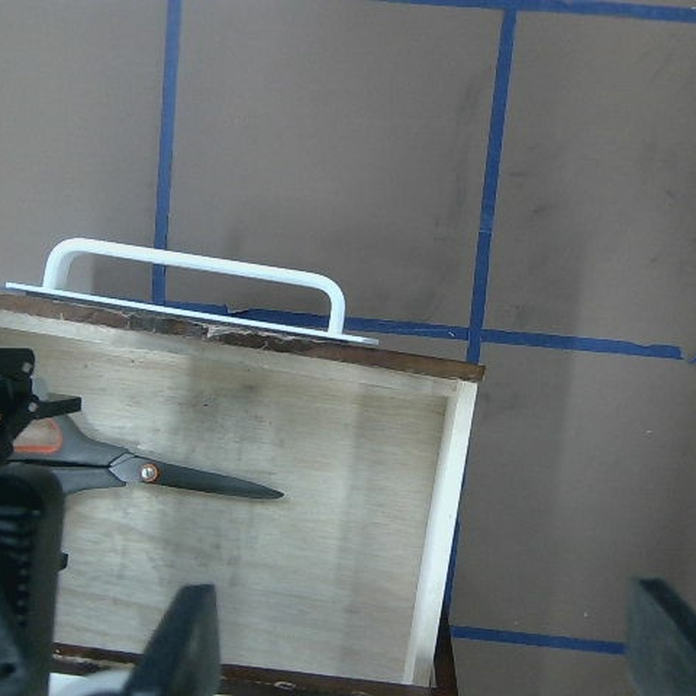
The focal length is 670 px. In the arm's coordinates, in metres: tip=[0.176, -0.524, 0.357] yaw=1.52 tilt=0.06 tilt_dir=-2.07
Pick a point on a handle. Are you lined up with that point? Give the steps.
Handle: pixel (60, 261)
Going straight down, the gripper lands at: (412, 421)
Offset right in the image ≈ -0.191 m
Offset up in the image ≈ 0.094 m
Image right, in the arm's axes = (cos(yaw), sin(yaw)) = (cos(1.52), sin(1.52)) = (0.051, 0.999)
Image up, in the arm's axes = (-sin(yaw), cos(yaw)) = (-0.999, 0.051)
Move = offset right × image right + offset up × image up = -0.191 × (0.051, 0.999) + 0.094 × (-0.999, 0.051) = (-0.104, -0.186) m
New position = tip + move = (0.176, -0.524) + (-0.104, -0.186) = (0.072, -0.710) m
Length of the move = √((-0.104)² + (-0.186)²) = 0.213 m
Lined up (within 0.02 m)? 0.213 ≥ 0.02, so no
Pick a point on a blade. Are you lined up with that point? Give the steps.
Blade: pixel (137, 470)
Going straight down, the gripper lands at: (412, 421)
Offset right in the image ≈ -0.161 m
Offset up in the image ≈ -0.026 m
Image right, in the arm's axes = (cos(yaw), sin(yaw)) = (cos(1.52), sin(1.52)) = (0.051, 0.999)
Image up, in the arm's axes = (-sin(yaw), cos(yaw)) = (-0.999, 0.051)
Move = offset right × image right + offset up × image up = -0.161 × (0.051, 0.999) + (-0.026) × (-0.999, 0.051) = (0.018, -0.162) m
New position = tip + move = (0.176, -0.524) + (0.018, -0.162) = (0.194, -0.686) m
Length of the move = √(0.018² + (-0.162)²) = 0.163 m
Lined up (within 0.02 m)? 0.163 ≥ 0.02, so no
